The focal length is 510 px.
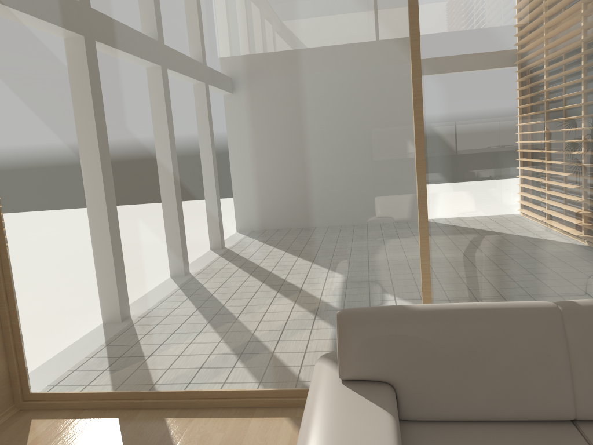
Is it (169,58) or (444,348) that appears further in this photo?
(169,58)

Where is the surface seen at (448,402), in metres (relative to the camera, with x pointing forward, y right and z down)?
(2.00, 0.59, 0.70)

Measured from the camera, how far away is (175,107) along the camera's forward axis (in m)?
2.94

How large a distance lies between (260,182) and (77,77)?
1236 millimetres

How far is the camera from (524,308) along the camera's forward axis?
80.7 inches

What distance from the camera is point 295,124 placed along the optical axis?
2.87m

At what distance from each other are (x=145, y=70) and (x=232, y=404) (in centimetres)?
205

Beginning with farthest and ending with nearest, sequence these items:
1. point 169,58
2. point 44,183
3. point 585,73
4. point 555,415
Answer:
point 44,183 > point 169,58 > point 585,73 > point 555,415

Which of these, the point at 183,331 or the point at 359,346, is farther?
the point at 183,331

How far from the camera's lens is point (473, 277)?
9.32 ft

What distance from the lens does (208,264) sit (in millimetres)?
3058

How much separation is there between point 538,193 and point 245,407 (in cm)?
209

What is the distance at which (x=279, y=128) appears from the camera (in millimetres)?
2885

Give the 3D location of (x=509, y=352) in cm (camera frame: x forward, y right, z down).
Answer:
(200, 83, 51)

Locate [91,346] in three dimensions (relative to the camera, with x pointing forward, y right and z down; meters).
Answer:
(3.24, -1.29, 0.78)

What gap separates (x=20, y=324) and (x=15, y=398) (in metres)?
0.50

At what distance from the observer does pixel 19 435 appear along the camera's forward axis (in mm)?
3022

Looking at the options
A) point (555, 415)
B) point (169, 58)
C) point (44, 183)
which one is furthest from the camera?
point (44, 183)

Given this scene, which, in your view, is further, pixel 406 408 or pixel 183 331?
pixel 183 331

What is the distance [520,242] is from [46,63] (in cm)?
288

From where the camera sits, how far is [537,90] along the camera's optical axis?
2.66 m

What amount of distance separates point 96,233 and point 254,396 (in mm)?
1386

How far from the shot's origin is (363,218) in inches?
114
